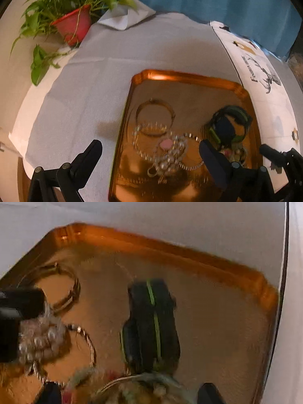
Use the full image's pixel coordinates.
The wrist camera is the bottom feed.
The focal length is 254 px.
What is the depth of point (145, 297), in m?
0.139
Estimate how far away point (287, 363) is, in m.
0.169
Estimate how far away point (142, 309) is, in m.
0.136
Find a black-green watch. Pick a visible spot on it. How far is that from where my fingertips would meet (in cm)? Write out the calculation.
Where the fingertips would meet: at (129, 388), depth ≈ 12.9 cm
Black-green watch: at (151, 324), depth ≈ 13.5 cm
Forward = object depth - fingertip depth = 13.5 - 12.9 = 0.6 cm
Right of the fingertips ≈ 1.1 cm
Down from the fingertips ≈ -3.4 cm
Straight-line distance = sqrt(forward^2 + right^2 + down^2) = sqrt(0.6^2 + 1.1^2 + (-3.4)^2) = 3.6 cm
